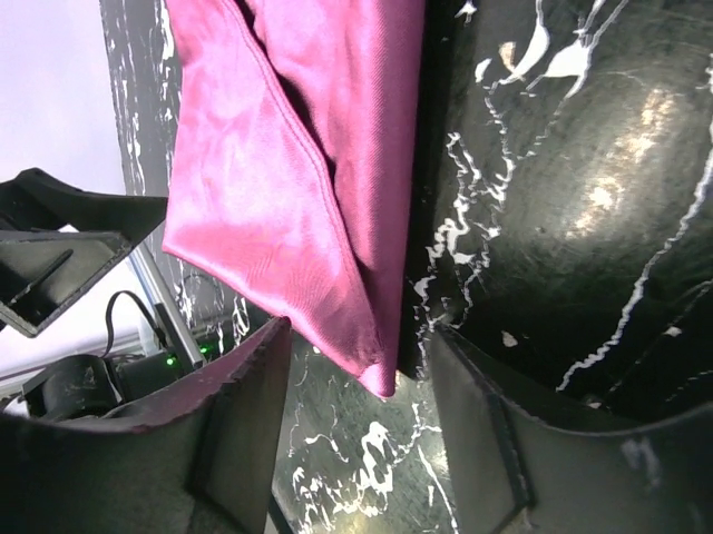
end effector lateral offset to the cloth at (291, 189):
left: 2.8 cm
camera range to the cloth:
18.5 cm
